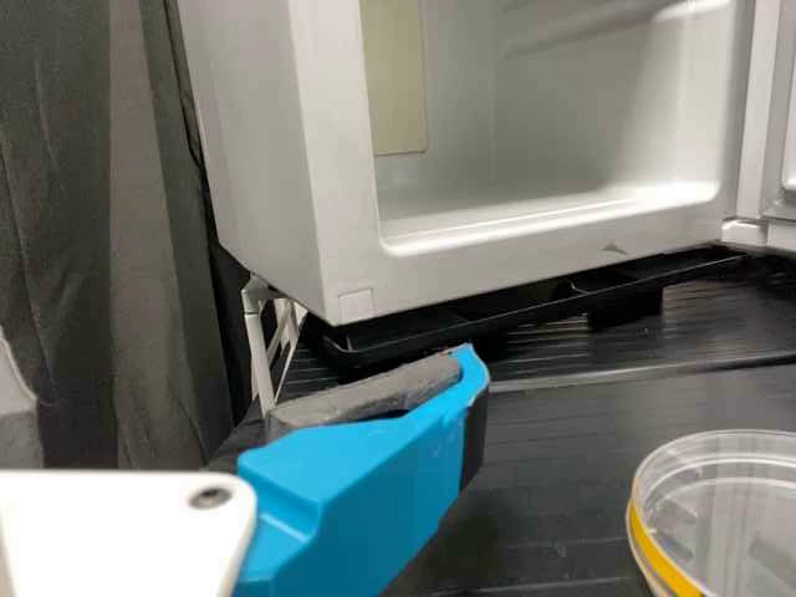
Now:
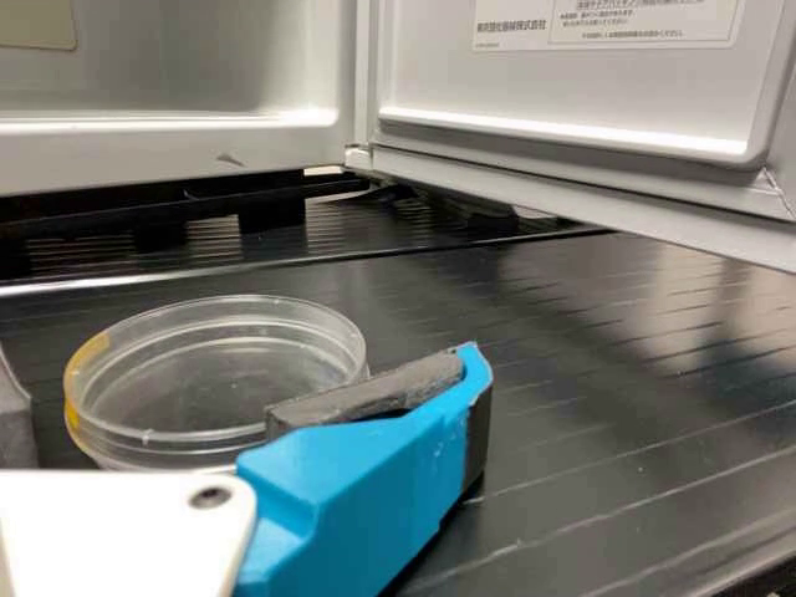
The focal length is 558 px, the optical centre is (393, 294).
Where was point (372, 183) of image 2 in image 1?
[752, 257]
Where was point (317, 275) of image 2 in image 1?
[762, 382]
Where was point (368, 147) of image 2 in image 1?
[760, 220]
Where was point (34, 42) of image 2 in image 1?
[395, 149]
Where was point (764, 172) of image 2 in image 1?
out of view
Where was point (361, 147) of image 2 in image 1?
[743, 220]
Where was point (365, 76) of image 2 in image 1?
[761, 144]
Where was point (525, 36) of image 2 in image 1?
out of view
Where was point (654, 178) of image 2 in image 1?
out of view
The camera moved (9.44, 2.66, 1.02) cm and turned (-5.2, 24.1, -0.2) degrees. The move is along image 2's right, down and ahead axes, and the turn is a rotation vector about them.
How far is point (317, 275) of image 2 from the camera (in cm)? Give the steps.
In image 1: (762, 382)
Lens distortion: small
Without the rotation = (762, 382) rotated by (5.2, -24.1, 0.2) degrees = (483, 321)
Shift in x = 483 - 317 = 166 px
Pixels from centre = 483 - 393 = 90 px
Depth = (focal length × move right - pixels from centre × move ahead) / shift = (558 × 9.44 - 90 × 1.02) / 166 = (5267.52 - 91.8) / 166 = 5175.72 / 166 = 31.2 cm
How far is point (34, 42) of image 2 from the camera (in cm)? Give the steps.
In image 1: (395, 149)
Lens distortion: small
Without the rotation = (395, 149) rotated by (5.2, -24.1, 0.2) degrees = (142, 76)
Shift in x = 142 - 34 = 108 px
Pixels from centre = 142 - 393 = -251 px
Depth = (focal length × move right - pixels from centre × move ahead) / shift = (558 × 9.44 - (-251) × 1.02) / 108 = (5267.52 - (-256.02)) / 108 = 5523.54 / 108 = 51.1 cm
